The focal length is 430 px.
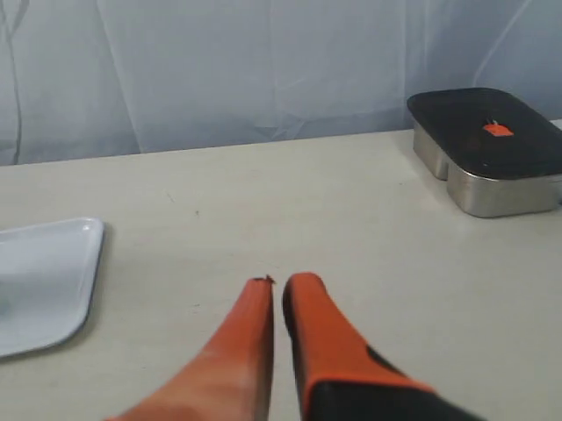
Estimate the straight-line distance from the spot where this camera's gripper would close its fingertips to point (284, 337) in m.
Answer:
0.283

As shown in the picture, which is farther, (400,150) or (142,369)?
(400,150)

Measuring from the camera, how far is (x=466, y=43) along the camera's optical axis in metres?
0.711

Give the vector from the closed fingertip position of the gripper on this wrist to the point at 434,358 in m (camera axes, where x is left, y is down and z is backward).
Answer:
(-0.126, 0.103, -0.240)

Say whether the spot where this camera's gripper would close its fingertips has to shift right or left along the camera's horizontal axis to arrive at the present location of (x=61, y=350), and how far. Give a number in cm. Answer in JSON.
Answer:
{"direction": "left", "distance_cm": 19.7}

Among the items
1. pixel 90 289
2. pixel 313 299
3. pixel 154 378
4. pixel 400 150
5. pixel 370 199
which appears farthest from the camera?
pixel 400 150

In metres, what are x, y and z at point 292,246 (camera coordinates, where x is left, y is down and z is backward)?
(-0.015, 0.061, -0.490)

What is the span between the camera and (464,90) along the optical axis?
25.46 inches

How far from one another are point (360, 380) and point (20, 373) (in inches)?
15.94

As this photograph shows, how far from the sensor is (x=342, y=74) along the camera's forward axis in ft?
2.367

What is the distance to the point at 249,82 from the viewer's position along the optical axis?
715 millimetres

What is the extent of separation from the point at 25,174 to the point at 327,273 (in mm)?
509

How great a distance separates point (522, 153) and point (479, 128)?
0.227 feet

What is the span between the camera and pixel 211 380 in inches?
2.77

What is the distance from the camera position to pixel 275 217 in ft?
1.772

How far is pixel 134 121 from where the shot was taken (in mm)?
734

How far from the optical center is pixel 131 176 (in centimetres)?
64.6

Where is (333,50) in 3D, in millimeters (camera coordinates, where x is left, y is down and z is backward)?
(-86, -228, -698)

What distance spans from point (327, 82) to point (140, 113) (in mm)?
319

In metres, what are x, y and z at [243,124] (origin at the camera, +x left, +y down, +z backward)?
(0.063, -0.118, -0.754)

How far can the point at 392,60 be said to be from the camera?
0.715 meters

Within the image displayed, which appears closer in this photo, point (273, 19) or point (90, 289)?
point (90, 289)

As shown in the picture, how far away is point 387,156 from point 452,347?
334 millimetres

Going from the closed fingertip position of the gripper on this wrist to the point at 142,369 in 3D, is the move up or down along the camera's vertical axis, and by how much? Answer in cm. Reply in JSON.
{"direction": "down", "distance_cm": 11.7}

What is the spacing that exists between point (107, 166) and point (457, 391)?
566mm

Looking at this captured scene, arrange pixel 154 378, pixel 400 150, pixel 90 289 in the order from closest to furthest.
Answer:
pixel 154 378 → pixel 90 289 → pixel 400 150

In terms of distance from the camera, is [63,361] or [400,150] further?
[400,150]
